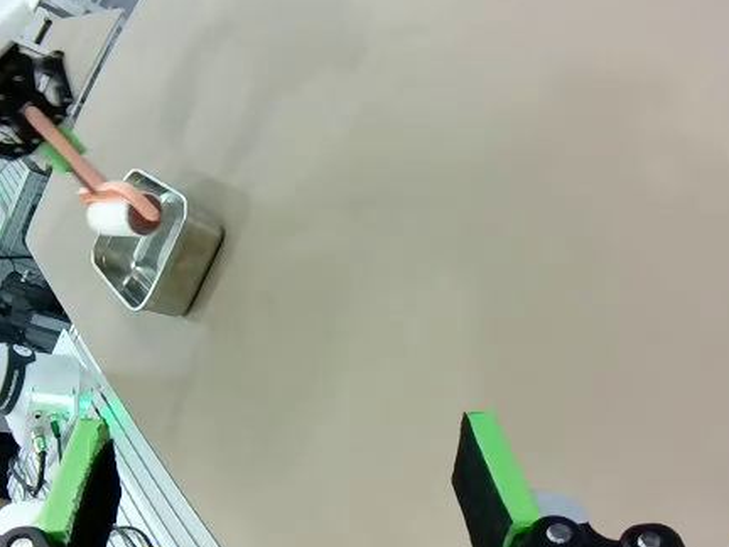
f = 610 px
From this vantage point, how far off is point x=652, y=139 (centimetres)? 35.0
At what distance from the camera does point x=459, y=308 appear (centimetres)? 40.7
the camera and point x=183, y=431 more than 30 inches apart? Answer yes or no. No
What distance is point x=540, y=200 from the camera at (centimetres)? 39.0
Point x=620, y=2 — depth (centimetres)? 39.0
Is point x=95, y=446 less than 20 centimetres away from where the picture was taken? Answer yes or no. Yes
